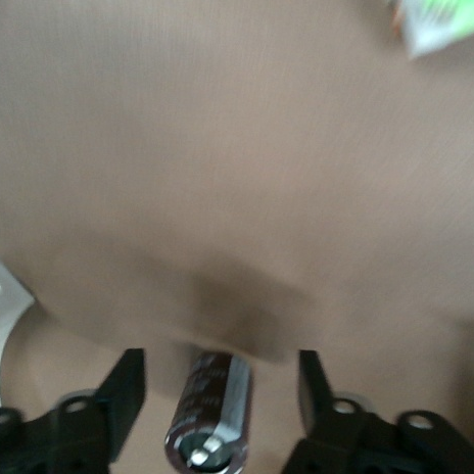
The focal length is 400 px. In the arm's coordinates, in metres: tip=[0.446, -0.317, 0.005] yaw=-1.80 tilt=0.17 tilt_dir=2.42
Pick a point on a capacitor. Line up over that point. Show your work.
Capacitor: pixel (212, 418)
Spot straight below the gripper: (220, 382)
Offset right in the picture ≈ 0.001 m
Offset up in the picture ≈ 0.001 m
Picture right, in the arm's axes = (cos(yaw), sin(yaw)) = (cos(-1.80), sin(-1.80)) = (-0.227, -0.974)
Picture up, in the arm's axes = (-sin(yaw), cos(yaw)) = (0.974, -0.227)
Move = offset right · picture right + offset up · picture up = 0.001 · (-0.227, -0.974) + 0.001 · (0.974, -0.227) = (0.001, -0.001) m
Target = tip + move = (0.446, -0.317) + (0.001, -0.001) = (0.447, -0.318) m
Length of the move = √(0.001² + (-0.001)²) = 0.001 m
Lined up already (within 0.02 m)? 0.001 < 0.02, so yes
